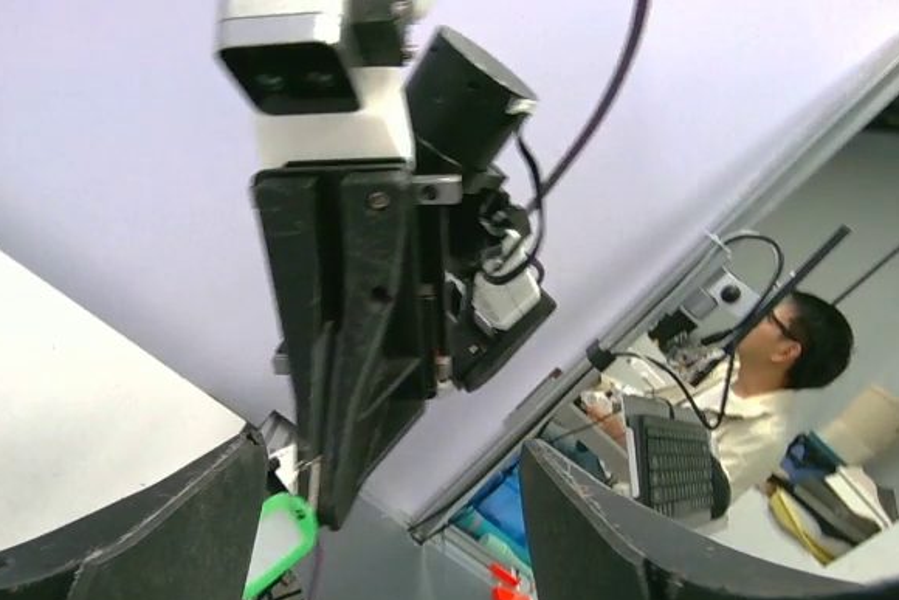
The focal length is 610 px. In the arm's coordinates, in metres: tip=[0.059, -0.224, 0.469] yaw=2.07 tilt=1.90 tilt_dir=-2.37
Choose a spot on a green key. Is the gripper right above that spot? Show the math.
Green key: pixel (282, 541)
Spot straight below the gripper: below the picture
Gap right in the picture: about 0.004 m
Gap up in the picture: about 0.025 m
Picture right, in the arm's axes = (cos(yaw), sin(yaw)) = (cos(2.07), sin(2.07)) = (-0.479, 0.878)
Picture up, in the arm's axes = (-sin(yaw), cos(yaw)) = (-0.878, -0.479)
Move = gap right * picture right + gap up * picture up = 0.004 * (-0.479, 0.878) + 0.025 * (-0.878, -0.479) = (-0.024, -0.008) m
Goal = tip + move = (0.059, -0.224) + (-0.024, -0.008) = (0.035, -0.232) m
Length of the move = sqrt((-0.024)^2 + (-0.008)^2) = 0.025 m
Lined up (within 0.02 m)? 0.025 >= 0.02, so no
